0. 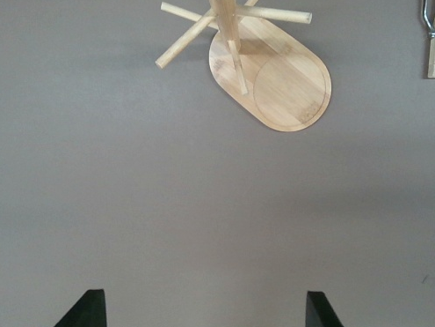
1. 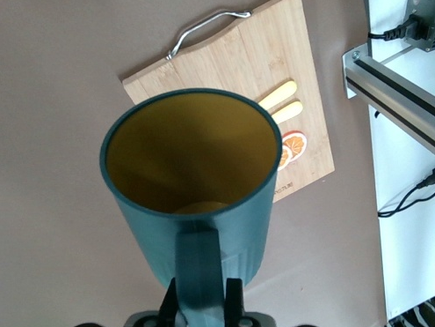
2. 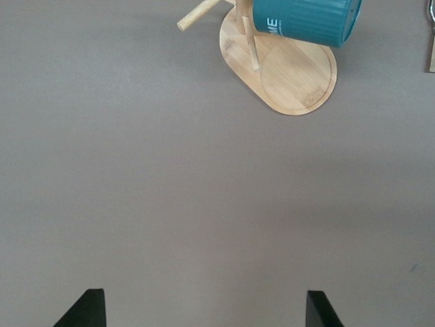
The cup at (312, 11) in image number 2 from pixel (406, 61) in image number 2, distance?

13.0 inches

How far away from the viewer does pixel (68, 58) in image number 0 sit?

23.8 inches

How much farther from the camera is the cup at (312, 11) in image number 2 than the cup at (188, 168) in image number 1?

5.2 inches

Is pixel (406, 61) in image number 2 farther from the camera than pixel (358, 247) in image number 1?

no

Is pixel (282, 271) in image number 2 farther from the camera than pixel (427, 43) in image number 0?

yes

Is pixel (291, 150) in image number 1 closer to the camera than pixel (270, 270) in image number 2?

yes

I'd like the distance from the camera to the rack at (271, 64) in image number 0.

22.3 inches

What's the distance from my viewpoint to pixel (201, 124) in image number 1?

7.5 inches

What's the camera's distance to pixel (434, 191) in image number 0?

23.0 inches

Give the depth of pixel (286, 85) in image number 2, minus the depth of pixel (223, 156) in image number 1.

15.2 inches

